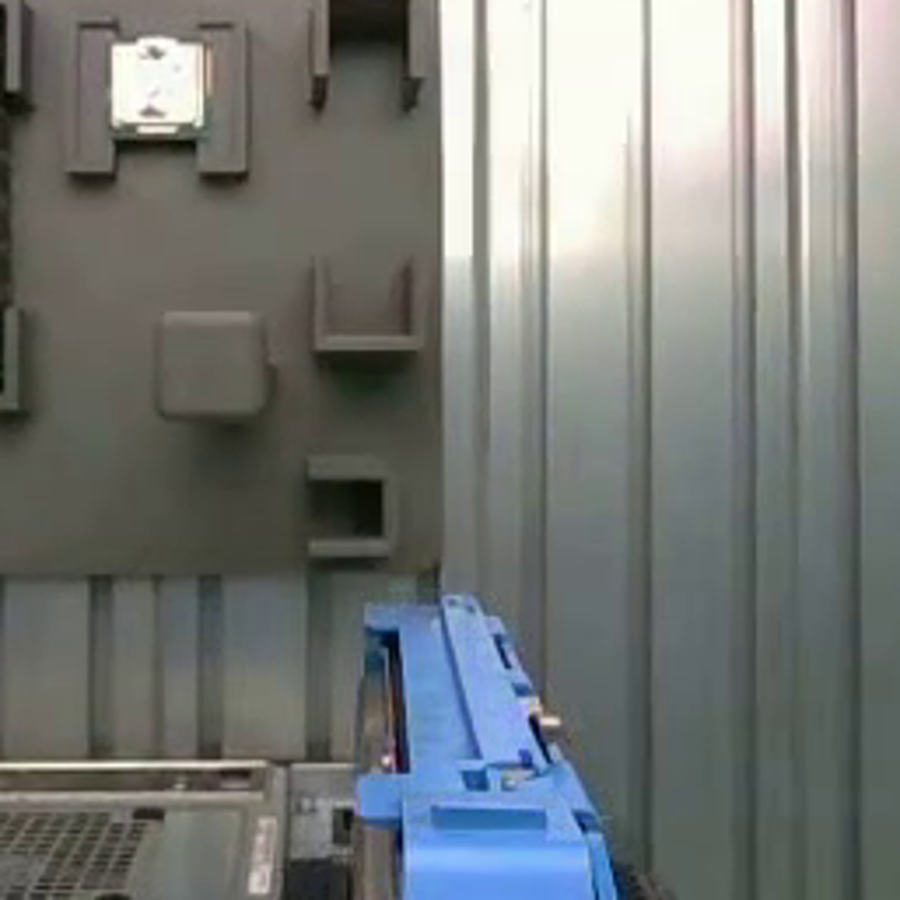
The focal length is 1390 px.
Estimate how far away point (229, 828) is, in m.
0.417
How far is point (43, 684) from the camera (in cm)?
50.3
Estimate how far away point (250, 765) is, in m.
0.495
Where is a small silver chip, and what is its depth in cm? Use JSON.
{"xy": [159, 78], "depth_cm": 49.0}
